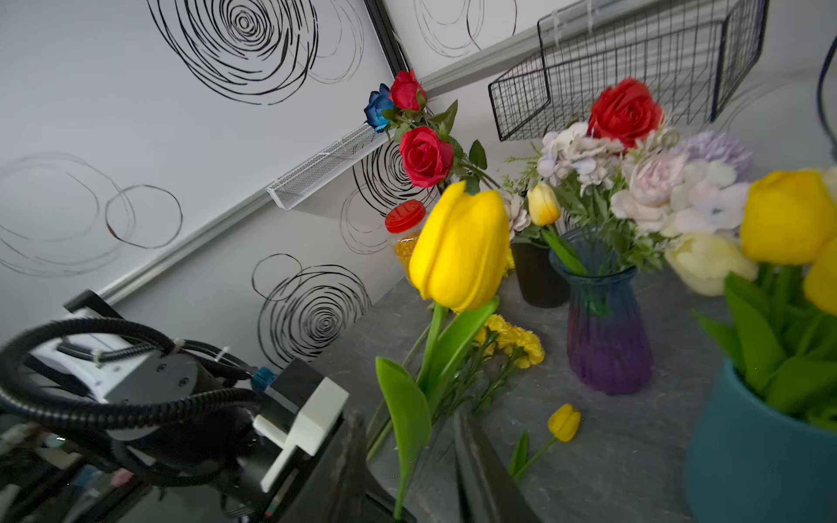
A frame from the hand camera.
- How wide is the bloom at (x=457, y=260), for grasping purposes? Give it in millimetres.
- 32 millimeters
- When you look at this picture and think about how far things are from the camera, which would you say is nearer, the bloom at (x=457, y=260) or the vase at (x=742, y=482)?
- the bloom
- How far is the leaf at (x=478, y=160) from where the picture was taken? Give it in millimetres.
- 416 millimeters
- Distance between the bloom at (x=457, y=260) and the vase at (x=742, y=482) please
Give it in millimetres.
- 316 millimeters
